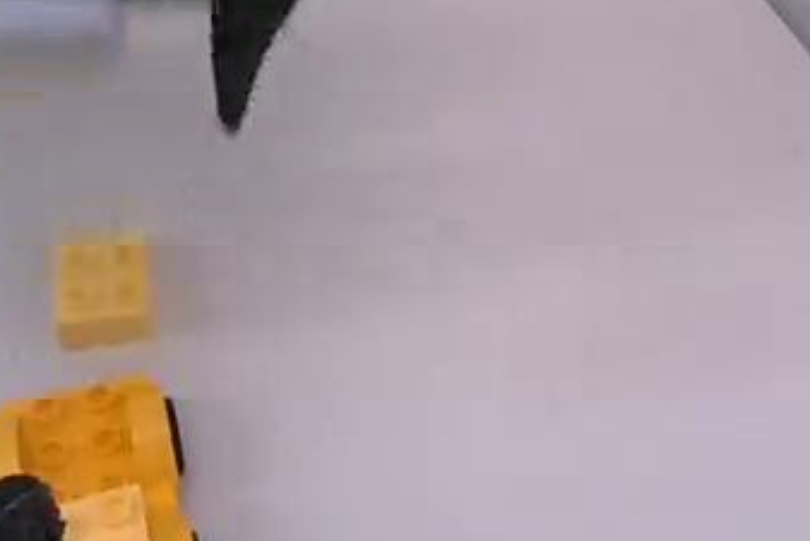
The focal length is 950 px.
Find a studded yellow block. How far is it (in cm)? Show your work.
Pixel: (102, 275)
Endpoints: (98, 238), (105, 344)
Size in the image = sqrt((105 - 98)**2 + (344 - 238)**2) = 106 px
Physical size ~ 4.0 cm
Depth = focal length * physical size / size in the image = 950 * 4.0 / 106 = 35.8 cm
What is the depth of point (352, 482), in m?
0.335
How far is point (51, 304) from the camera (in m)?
0.353
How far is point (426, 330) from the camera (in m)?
0.382
